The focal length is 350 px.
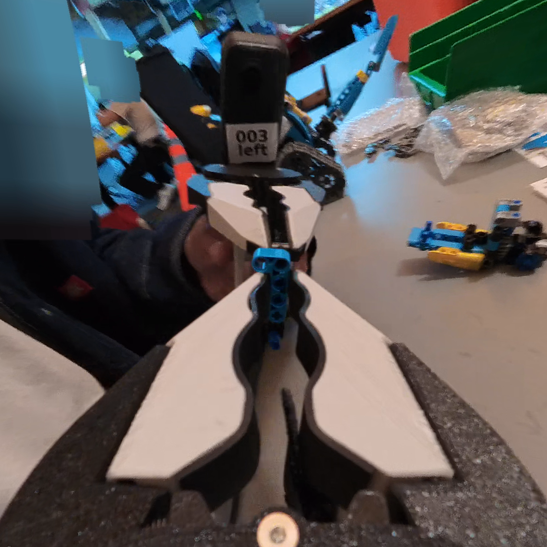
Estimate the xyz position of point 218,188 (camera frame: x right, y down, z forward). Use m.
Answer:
(-0.034, -0.050, 0.224)

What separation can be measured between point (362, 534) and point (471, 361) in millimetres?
203

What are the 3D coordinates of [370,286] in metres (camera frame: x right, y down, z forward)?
(0.087, 0.015, 0.315)

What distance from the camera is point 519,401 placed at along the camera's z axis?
0.603ft

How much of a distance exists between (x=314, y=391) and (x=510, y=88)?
1.706 ft

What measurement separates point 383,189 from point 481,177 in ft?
0.362

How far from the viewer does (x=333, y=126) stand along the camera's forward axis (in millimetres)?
508

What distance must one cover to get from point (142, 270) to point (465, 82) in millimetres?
445

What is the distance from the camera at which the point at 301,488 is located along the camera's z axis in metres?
0.192

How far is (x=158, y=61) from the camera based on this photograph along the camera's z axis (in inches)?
51.47

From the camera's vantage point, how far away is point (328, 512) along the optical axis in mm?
175

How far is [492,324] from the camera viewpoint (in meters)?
0.231

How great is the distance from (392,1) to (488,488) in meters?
0.962

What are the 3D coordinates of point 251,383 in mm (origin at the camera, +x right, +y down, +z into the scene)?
(-17, 90, 272)

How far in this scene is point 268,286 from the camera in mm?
137

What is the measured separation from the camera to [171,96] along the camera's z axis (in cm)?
124.3

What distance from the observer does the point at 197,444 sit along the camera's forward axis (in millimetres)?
66

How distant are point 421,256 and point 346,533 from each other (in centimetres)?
30.2
